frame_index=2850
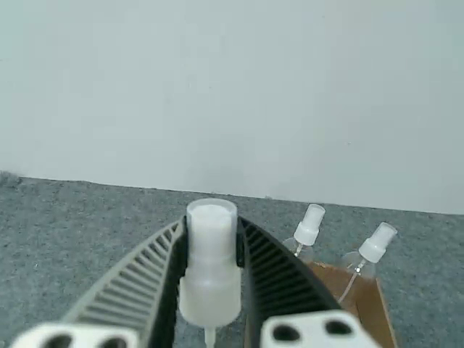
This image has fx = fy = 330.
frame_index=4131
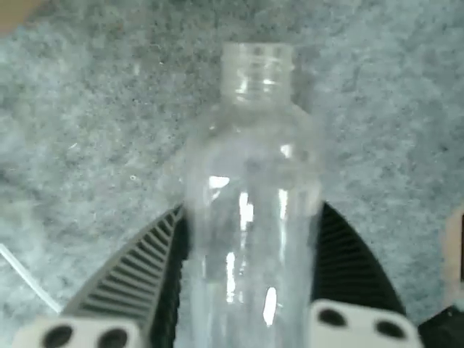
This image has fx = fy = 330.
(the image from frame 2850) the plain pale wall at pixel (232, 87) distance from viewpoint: 47.1 centimetres
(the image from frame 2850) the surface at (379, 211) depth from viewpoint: 60.5 centimetres
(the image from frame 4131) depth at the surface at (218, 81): 12.4 centimetres
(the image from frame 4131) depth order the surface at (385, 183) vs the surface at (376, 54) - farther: The surface at (385, 183)
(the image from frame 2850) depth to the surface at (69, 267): 38.5 centimetres
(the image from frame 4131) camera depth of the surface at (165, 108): 13.0 centimetres
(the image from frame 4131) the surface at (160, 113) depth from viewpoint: 13.1 centimetres
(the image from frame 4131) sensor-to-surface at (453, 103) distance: 12.4 centimetres
